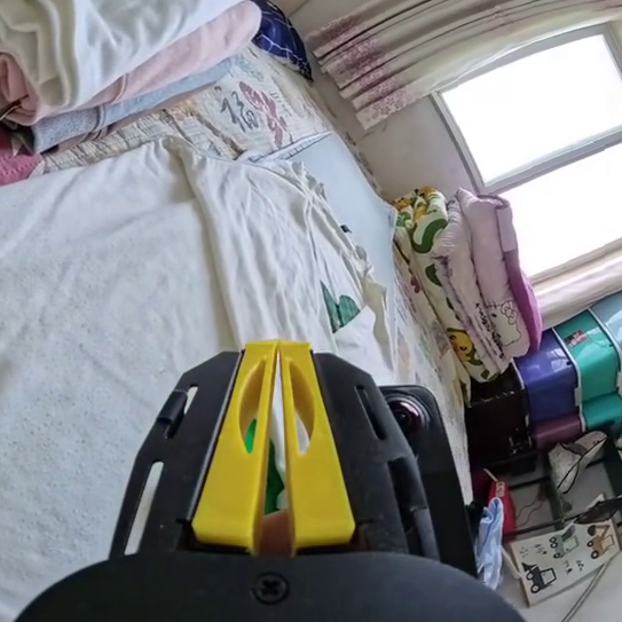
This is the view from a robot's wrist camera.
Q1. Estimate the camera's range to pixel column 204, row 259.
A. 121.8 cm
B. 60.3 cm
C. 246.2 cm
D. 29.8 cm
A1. D

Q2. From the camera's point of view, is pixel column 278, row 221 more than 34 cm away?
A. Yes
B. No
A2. A

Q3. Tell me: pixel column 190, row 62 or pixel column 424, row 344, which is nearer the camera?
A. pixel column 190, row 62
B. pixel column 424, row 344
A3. A

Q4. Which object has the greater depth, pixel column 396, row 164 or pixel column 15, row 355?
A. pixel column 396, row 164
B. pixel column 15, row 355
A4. A

